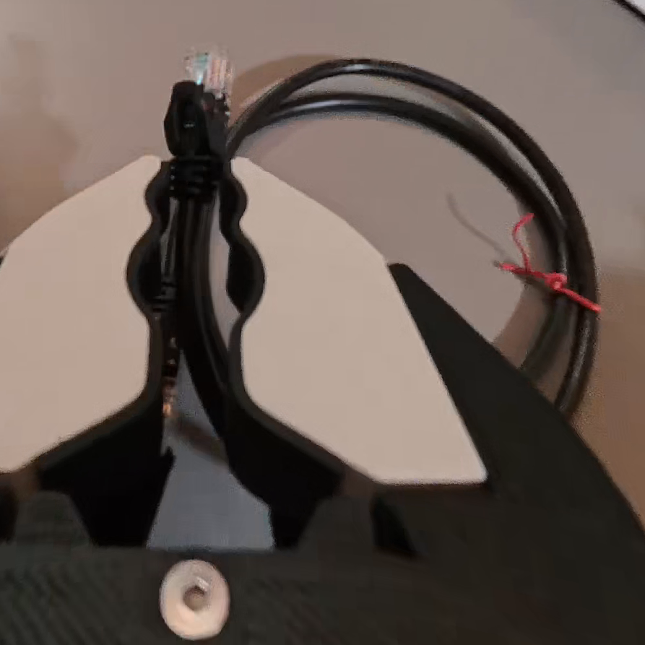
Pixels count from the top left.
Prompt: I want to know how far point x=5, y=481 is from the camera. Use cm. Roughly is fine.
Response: 6 cm

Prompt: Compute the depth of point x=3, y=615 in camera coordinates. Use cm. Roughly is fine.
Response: 5 cm

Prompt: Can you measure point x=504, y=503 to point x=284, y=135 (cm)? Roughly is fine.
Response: 16 cm

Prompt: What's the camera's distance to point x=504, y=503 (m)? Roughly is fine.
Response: 0.07 m

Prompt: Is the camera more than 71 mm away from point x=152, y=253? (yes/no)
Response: Yes

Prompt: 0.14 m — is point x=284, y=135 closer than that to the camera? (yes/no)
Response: No

